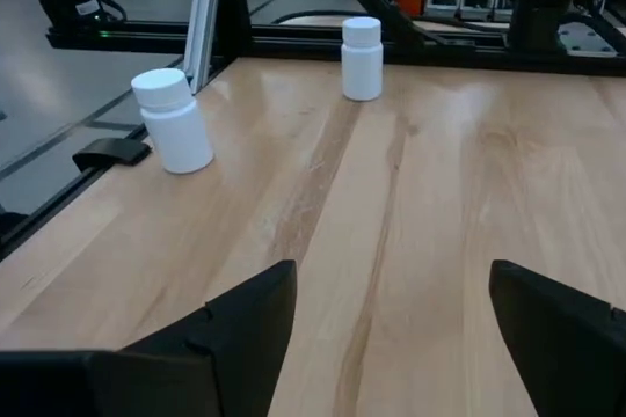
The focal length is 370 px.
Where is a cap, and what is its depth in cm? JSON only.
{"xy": [362, 28], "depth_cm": 33.7}
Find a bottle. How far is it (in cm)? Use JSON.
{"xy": [169, 109], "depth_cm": 26.3}
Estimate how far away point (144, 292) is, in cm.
21.0
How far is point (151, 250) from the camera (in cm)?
23.4
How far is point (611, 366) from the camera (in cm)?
6.1
